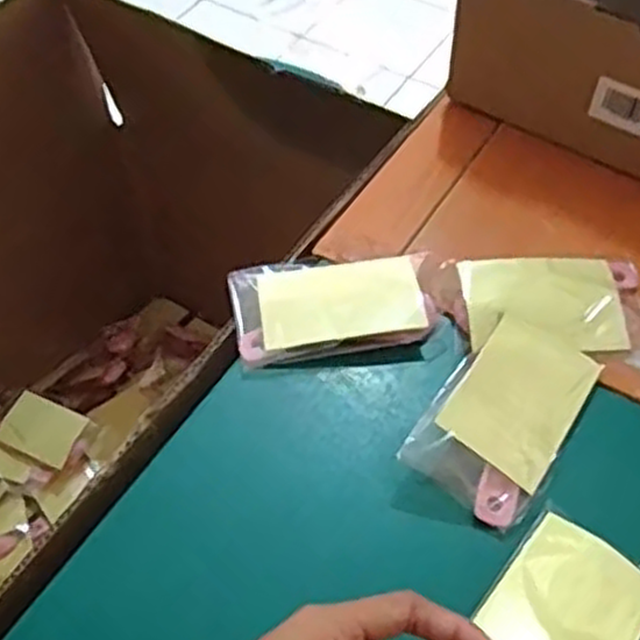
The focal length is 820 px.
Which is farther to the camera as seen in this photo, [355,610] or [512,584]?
[512,584]

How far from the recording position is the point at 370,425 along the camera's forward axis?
439 millimetres

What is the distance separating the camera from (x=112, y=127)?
34.87 inches

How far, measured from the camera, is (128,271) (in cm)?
102.0

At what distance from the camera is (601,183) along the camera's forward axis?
1.825 feet

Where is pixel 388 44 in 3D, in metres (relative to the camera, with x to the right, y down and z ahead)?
(0.161, -0.652, 1.978)

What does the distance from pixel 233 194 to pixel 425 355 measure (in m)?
0.62

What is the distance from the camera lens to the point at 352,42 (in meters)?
1.98

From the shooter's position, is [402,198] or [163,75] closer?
[402,198]

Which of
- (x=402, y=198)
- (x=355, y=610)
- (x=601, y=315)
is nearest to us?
(x=355, y=610)

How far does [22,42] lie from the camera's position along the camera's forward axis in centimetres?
72.6

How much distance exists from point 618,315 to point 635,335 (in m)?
0.01

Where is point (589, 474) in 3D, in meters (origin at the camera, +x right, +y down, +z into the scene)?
(0.138, 0.079, 0.422)

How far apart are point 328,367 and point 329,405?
0.02 m

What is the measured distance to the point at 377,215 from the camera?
539 mm

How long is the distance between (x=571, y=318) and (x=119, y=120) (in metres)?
0.59

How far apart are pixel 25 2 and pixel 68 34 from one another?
0.229 ft

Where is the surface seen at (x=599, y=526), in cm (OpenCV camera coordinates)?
(13.7, 10.1, 40.2)

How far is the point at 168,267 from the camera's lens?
1051mm

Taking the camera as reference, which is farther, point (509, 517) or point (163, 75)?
point (163, 75)

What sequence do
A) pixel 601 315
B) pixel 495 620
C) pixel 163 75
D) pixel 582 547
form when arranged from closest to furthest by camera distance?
pixel 495 620 < pixel 582 547 < pixel 601 315 < pixel 163 75

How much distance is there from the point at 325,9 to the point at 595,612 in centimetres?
193.8

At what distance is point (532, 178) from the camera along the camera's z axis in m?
0.56
